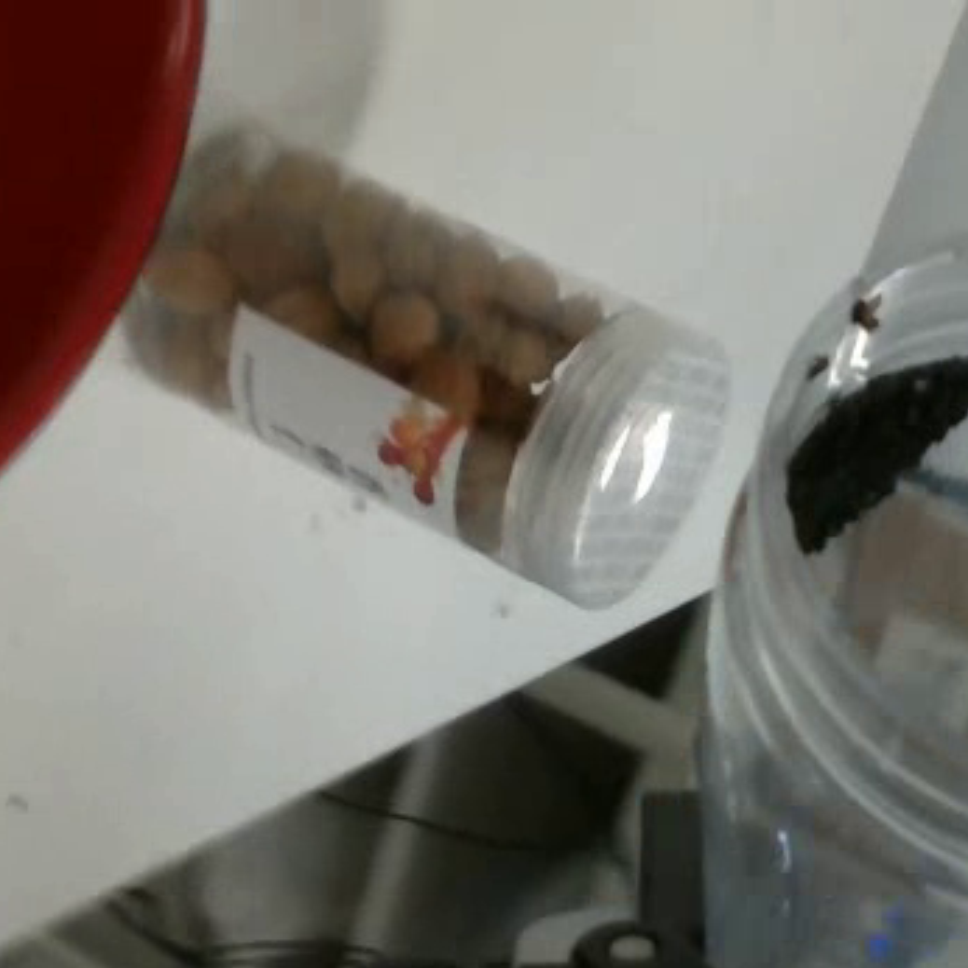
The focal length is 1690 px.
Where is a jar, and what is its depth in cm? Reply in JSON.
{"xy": [471, 384], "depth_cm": 34.3}
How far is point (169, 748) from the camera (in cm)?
46.9
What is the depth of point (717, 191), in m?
0.632
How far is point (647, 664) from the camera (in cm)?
138.6
